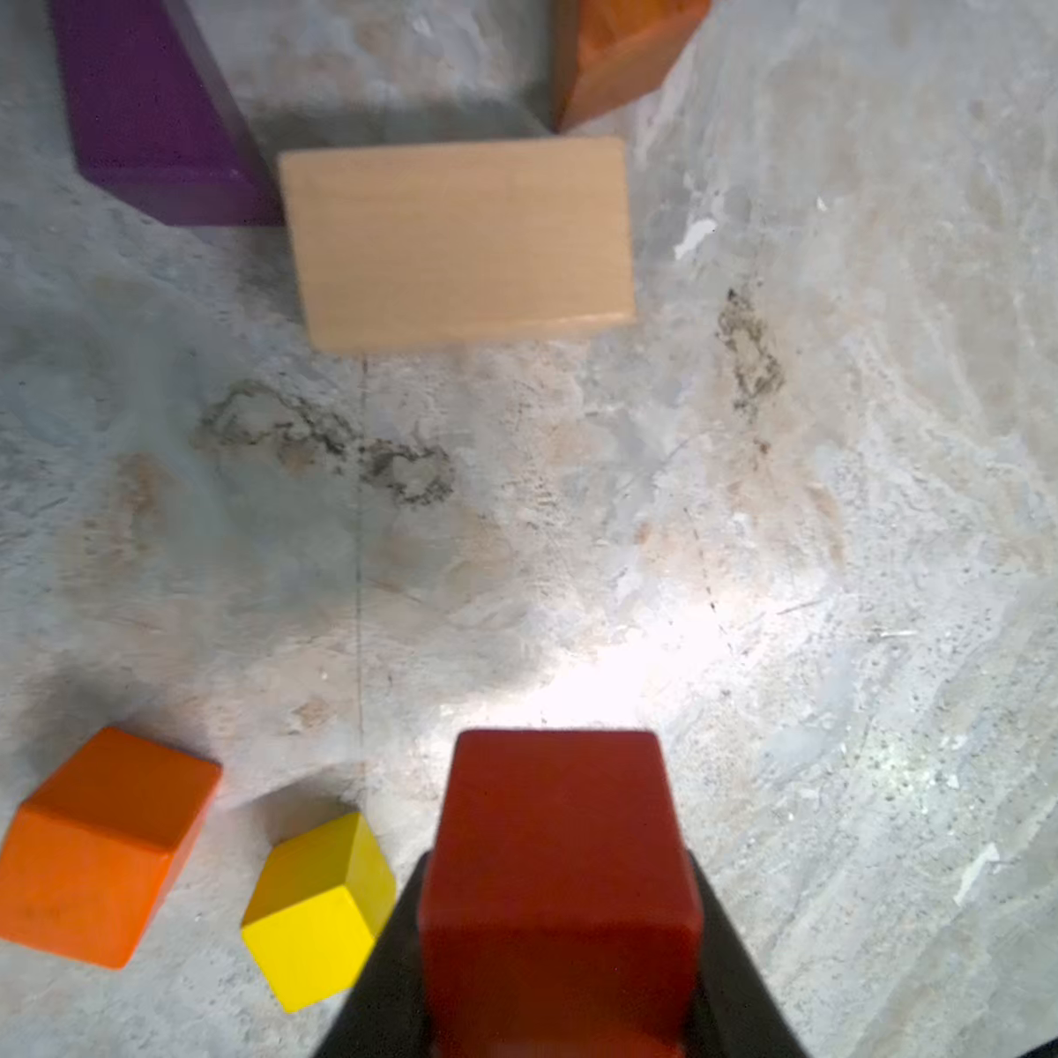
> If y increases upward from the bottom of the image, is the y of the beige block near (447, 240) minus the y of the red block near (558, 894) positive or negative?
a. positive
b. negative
a.
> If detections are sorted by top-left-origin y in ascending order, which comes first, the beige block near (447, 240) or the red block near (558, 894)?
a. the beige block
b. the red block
a.
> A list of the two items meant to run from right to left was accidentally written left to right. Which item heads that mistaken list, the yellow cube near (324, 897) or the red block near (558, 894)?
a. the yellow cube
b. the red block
a.
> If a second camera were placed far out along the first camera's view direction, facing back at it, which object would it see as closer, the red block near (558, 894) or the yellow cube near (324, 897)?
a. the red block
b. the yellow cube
b.
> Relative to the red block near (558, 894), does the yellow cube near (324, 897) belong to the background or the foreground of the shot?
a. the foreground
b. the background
b.
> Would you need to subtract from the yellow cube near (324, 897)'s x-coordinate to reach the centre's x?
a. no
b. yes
a.
